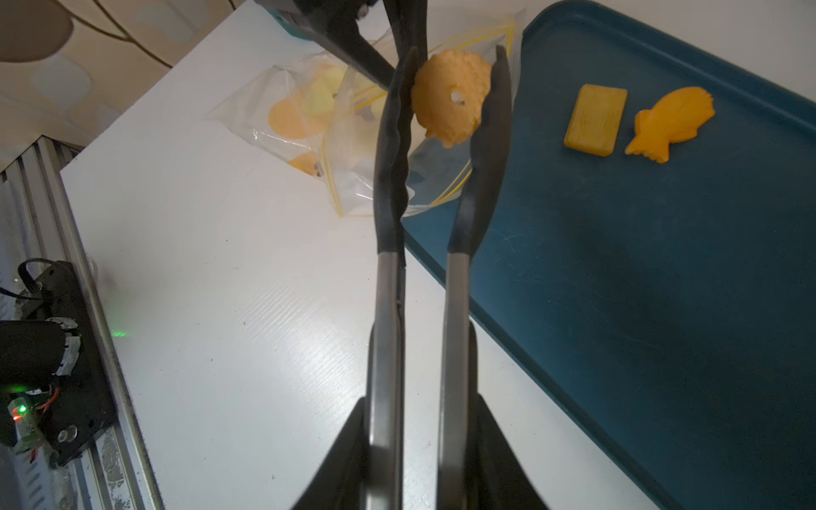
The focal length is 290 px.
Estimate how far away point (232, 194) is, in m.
0.307
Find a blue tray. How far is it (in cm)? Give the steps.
Position in the image: (644, 284)
Endpoints: (643, 24), (643, 488)
Size in the image = 488 − 24 = 464 px
Actual size ≈ 32.7 cm
Distance = focal length × actual size ÷ size in the image = 290 × 32.7 ÷ 464 = 20.4 cm
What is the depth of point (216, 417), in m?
0.253
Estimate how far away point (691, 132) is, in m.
0.213
